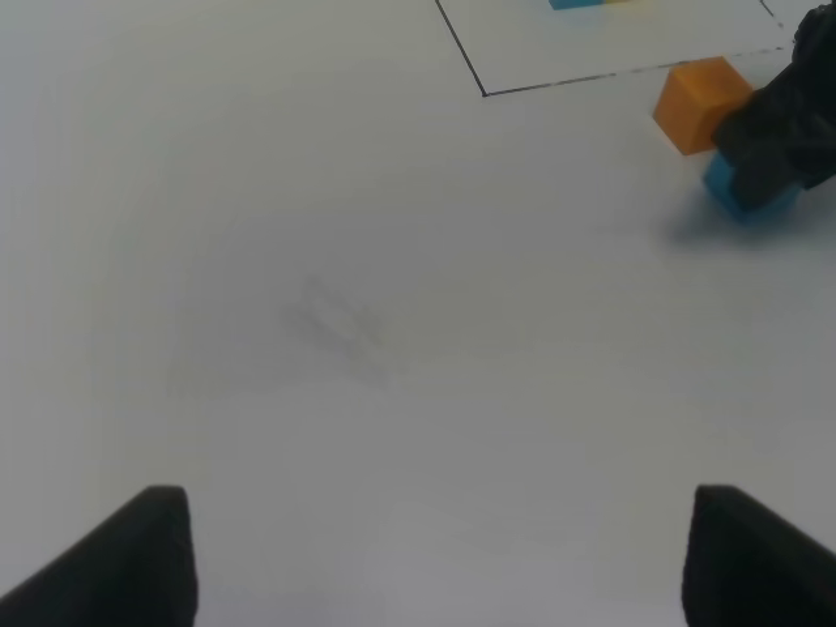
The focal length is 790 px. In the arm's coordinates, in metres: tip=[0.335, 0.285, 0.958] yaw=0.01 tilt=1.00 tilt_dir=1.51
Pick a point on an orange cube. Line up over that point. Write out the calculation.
Orange cube: at (703, 90)
Spot straight below the gripper: below the picture
Error right in the picture ≈ 0.185 m
Error up in the picture ≈ 0.332 m
Picture right, in the arm's axes = (cos(yaw), sin(yaw)) = (cos(0.01), sin(0.01)) = (1.000, 0.010)
Picture up, in the arm's axes = (-sin(yaw), cos(yaw)) = (-0.010, 1.000)
Move = error right · picture right + error up · picture up = 0.185 · (1.000, 0.010) + 0.332 · (-0.010, 1.000) = (0.182, 0.334) m
Target = tip + move = (0.335, 0.285) + (0.182, 0.334) = (0.517, 0.619) m
Distance to move = √(0.182² + 0.334²) = 0.380 m
Lined up before moving (within 0.02 m)? 0.380 ≥ 0.02, so no
